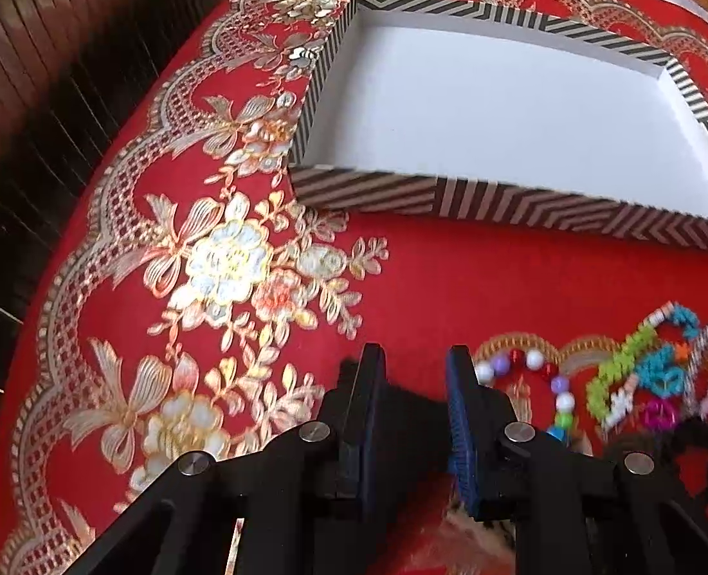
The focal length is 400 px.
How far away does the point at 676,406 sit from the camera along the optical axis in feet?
0.486

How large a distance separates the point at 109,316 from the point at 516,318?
9.26 inches

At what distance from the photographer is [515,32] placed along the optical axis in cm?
29.0

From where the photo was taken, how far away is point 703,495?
129mm

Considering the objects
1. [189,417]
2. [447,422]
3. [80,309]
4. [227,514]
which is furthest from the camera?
[80,309]

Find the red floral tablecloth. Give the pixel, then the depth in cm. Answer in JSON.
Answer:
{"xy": [238, 255], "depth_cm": 22.0}

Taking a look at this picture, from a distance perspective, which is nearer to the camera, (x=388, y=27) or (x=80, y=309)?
(x=80, y=309)

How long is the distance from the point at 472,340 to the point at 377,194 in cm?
9.0

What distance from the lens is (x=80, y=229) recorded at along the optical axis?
0.240 metres

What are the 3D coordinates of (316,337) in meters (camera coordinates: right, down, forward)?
(-0.019, 0.025, 0.197)

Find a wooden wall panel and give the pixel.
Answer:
[32, 36]

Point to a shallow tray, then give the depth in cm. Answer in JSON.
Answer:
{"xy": [519, 213], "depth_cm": 20.0}

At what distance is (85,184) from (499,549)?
20.11 inches

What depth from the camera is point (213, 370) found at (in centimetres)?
19.3

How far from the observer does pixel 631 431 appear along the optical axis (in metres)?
0.145

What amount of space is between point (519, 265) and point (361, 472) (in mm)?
166

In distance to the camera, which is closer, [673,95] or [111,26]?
[673,95]

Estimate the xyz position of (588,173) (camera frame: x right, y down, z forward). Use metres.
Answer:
(0.157, -0.077, 0.227)

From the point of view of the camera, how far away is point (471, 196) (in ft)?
0.632

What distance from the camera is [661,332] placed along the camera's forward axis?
0.179 m
